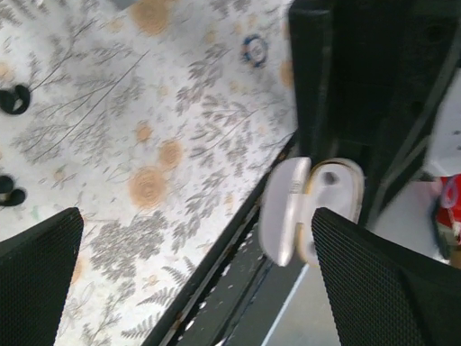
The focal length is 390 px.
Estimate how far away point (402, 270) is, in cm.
8.5
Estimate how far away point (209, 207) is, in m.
0.433
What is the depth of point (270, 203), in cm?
18.3
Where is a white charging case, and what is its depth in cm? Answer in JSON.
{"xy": [304, 188], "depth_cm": 18.4}
